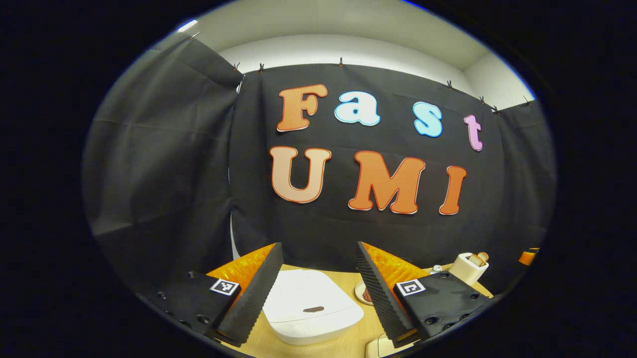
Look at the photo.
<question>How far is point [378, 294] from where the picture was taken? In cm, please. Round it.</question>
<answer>7</answer>
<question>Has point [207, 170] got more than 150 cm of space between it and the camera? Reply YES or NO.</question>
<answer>NO</answer>
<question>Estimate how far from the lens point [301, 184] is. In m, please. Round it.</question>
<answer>0.81</answer>
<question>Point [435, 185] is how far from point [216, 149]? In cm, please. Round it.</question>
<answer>122</answer>
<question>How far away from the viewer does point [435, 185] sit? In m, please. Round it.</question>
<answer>0.68</answer>
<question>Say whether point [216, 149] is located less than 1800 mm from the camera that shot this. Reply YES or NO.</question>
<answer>YES</answer>
